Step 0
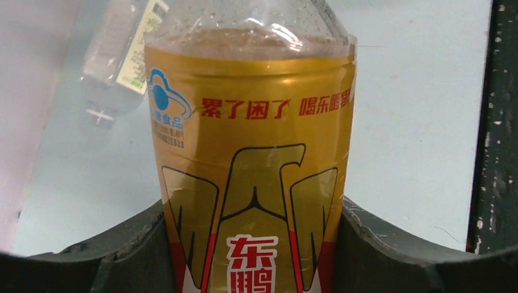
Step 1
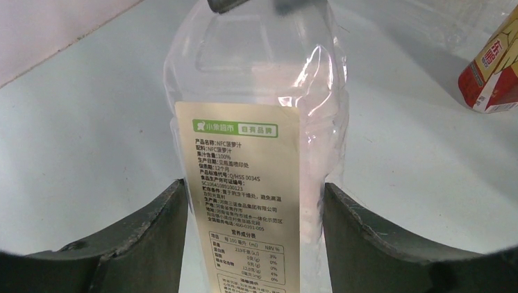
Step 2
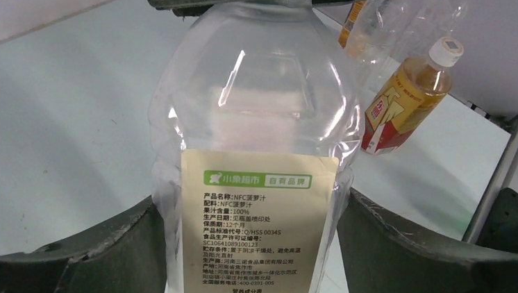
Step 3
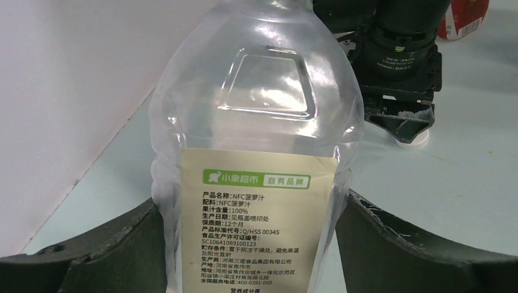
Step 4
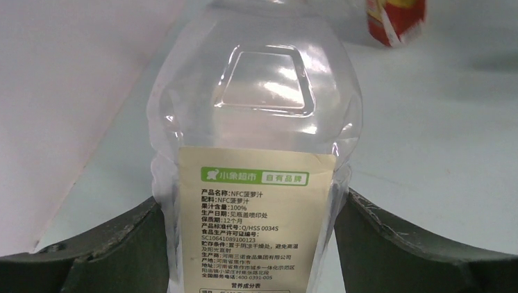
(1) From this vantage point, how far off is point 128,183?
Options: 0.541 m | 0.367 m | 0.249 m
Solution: 0.541 m
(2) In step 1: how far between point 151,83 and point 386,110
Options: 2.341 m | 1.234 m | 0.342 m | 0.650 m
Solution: 0.342 m
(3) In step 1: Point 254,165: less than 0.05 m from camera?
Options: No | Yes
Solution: No
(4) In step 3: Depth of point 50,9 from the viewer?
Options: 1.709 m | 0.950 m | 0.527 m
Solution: 0.527 m
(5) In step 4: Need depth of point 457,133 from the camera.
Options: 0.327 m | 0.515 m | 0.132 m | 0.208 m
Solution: 0.327 m
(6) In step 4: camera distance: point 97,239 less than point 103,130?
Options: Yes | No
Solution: Yes
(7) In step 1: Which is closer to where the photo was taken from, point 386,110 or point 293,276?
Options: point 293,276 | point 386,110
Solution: point 293,276
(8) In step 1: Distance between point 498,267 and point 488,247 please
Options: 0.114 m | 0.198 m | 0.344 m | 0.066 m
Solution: 0.344 m
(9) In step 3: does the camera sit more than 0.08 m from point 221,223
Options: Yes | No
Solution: Yes
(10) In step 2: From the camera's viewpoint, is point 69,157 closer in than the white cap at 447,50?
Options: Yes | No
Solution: No
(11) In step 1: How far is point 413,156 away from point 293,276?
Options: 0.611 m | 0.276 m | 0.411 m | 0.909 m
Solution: 0.276 m
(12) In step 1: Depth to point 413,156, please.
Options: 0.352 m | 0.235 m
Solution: 0.352 m
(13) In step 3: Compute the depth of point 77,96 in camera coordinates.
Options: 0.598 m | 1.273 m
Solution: 0.598 m
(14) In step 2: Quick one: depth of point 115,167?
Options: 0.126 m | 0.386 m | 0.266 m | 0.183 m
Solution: 0.386 m
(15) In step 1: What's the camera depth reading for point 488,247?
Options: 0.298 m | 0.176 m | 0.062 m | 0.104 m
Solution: 0.298 m
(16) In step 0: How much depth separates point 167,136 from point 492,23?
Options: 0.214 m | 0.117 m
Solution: 0.214 m
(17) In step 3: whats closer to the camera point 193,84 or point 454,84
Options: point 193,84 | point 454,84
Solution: point 193,84
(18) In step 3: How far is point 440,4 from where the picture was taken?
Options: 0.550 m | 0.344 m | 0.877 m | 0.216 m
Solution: 0.216 m
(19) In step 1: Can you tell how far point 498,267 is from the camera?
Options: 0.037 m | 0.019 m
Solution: 0.037 m
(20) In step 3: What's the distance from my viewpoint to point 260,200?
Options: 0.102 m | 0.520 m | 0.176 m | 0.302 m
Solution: 0.102 m
